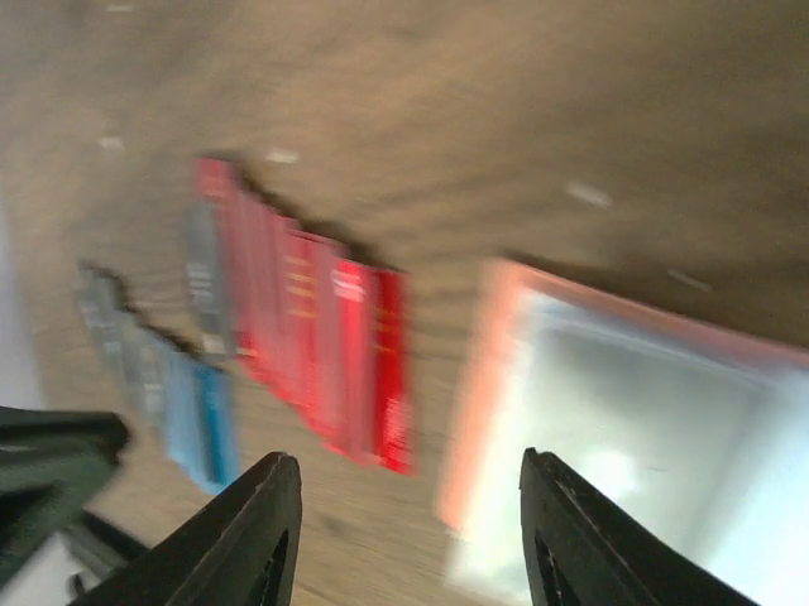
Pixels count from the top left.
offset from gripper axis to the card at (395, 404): Left 0.6 cm, down 5.0 cm.
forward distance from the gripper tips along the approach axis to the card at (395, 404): 9.1 cm.
